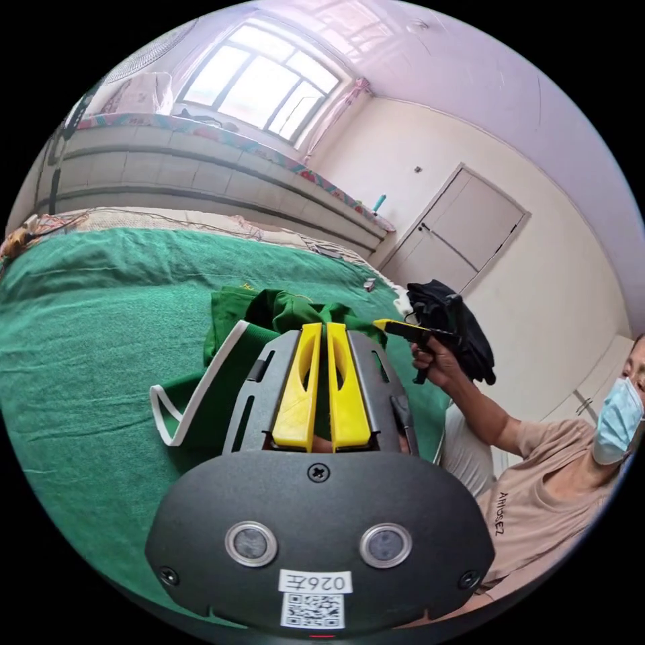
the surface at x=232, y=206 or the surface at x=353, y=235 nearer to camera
surface at x=232, y=206
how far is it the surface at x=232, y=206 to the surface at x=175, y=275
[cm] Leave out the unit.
122.2
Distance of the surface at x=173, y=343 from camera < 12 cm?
no
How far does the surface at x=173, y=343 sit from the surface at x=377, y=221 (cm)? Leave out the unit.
279.7
